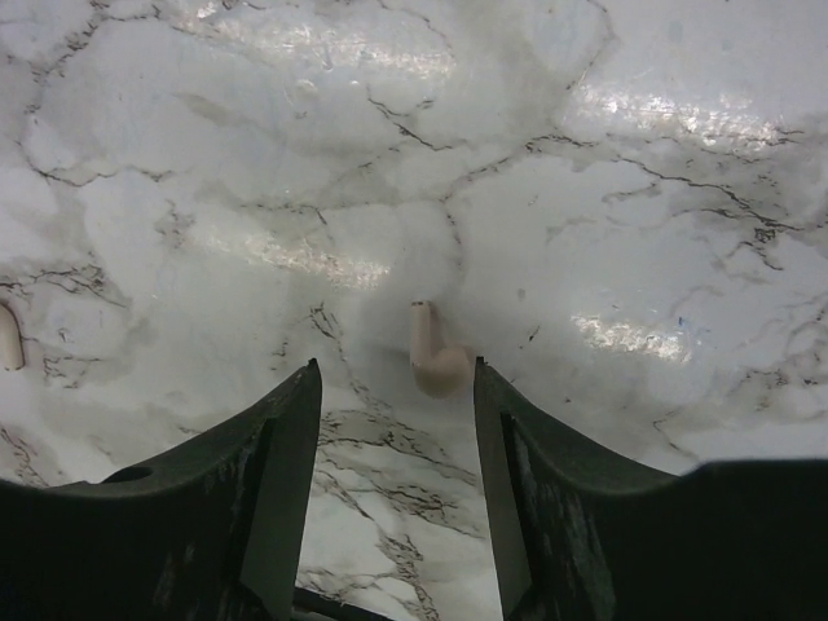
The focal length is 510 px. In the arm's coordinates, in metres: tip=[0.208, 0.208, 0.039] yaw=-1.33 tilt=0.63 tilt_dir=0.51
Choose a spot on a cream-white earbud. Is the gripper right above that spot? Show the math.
Cream-white earbud: pixel (444, 369)
Where the gripper would land: (413, 352)
Gap right in the picture ≈ 0.011 m
Gap up in the picture ≈ -0.006 m
Picture right, in the arm's axes = (cos(yaw), sin(yaw)) = (cos(-1.33), sin(-1.33)) = (0.238, -0.971)
Picture up, in the arm's axes = (-sin(yaw), cos(yaw)) = (0.971, 0.238)
Move = gap right × picture right + gap up × picture up = 0.011 × (0.238, -0.971) + (-0.006) × (0.971, 0.238) = (-0.003, -0.012) m
New position = tip + move = (0.208, 0.208) + (-0.003, -0.012) = (0.205, 0.196) m
Distance to move = √((-0.003)² + (-0.012)²) = 0.012 m
Lined up (within 0.02 m)? 0.012 < 0.02, so yes
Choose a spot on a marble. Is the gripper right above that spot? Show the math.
Marble: pixel (239, 180)
Where the gripper would land: (413, 352)
Gap right in the picture ≈ -0.057 m
Gap up in the picture ≈ 0.057 m
Picture right, in the arm's axes = (cos(yaw), sin(yaw)) = (cos(-1.33), sin(-1.33)) = (0.238, -0.971)
Picture up, in the arm's axes = (-sin(yaw), cos(yaw)) = (0.971, 0.238)
Move = gap right × picture right + gap up × picture up = -0.057 × (0.238, -0.971) + 0.057 × (0.971, 0.238) = (0.042, 0.069) m
New position = tip + move = (0.208, 0.208) + (0.042, 0.069) = (0.250, 0.277) m
Distance to move = √(0.042² + 0.069²) = 0.081 m
Lined up (within 0.02 m)? 0.081 ≥ 0.02, so no
